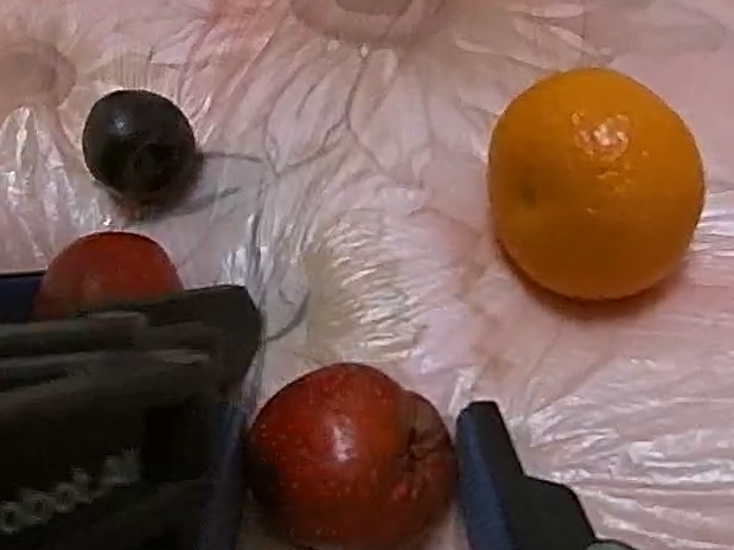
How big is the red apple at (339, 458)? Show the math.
Physical size: about 3.2 cm
Edges: (260, 410), (439, 519)
Size in the image = sqrt((439 - 260)^2 + (519 - 410)^2) = 210 px
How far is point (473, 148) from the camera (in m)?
0.164
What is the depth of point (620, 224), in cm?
12.1
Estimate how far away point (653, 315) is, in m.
0.133
